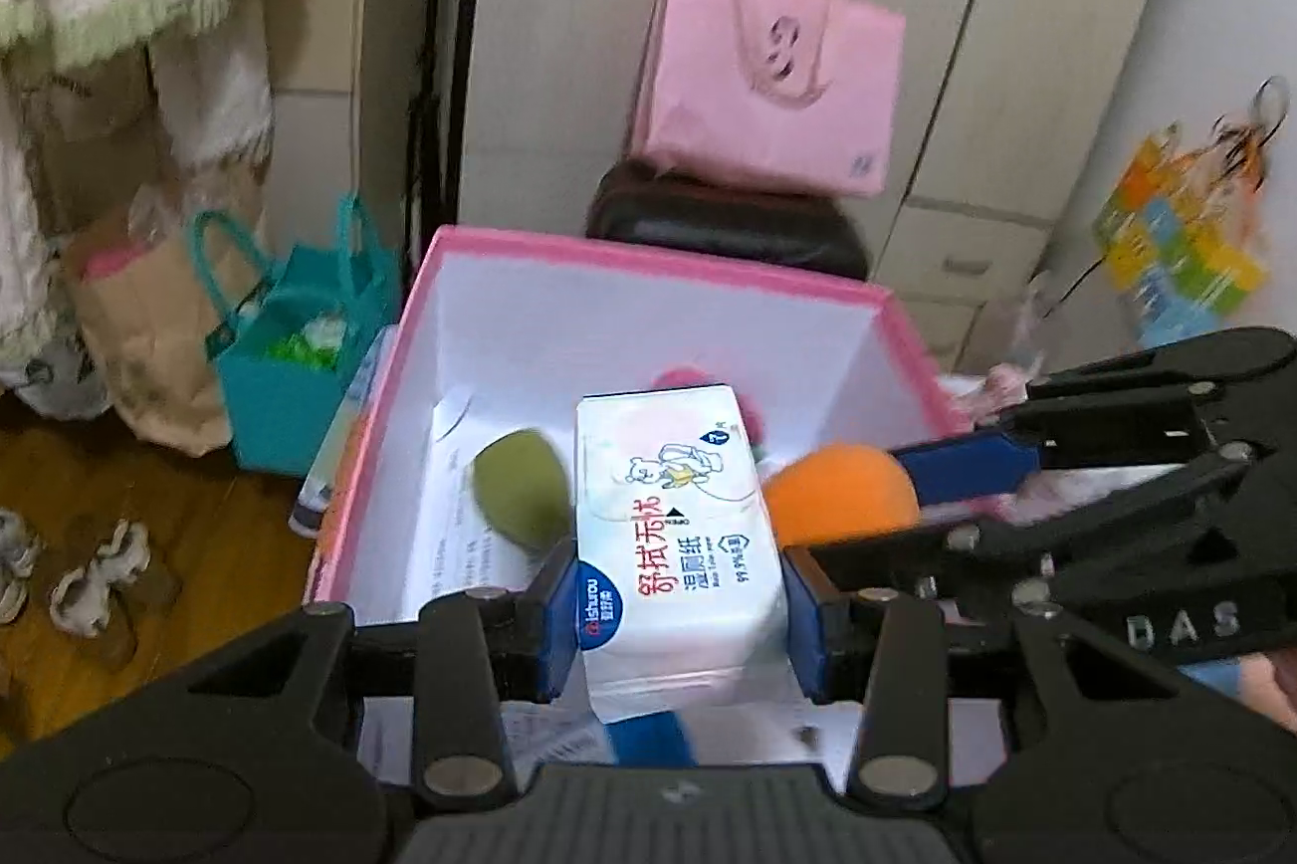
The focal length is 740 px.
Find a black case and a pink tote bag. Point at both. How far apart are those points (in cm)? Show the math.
Black case: pixel (728, 222), depth ≈ 89.6 cm
Pink tote bag: pixel (767, 83), depth ≈ 85.7 cm
Offset in the image plane ≈ 17.9 cm
Depth offset = 89.6 − 85.7 = 3.9 cm
Distance = √(offset in the image plane² + depth offset²) = √(17.9² + 3.9²) = 18.3 cm
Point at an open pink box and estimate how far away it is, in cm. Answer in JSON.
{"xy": [648, 252], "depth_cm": 31.1}
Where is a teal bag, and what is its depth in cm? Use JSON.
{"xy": [300, 341], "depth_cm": 90.2}
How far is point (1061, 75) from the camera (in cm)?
102.1
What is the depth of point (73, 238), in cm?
77.3
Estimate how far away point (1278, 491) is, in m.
0.10
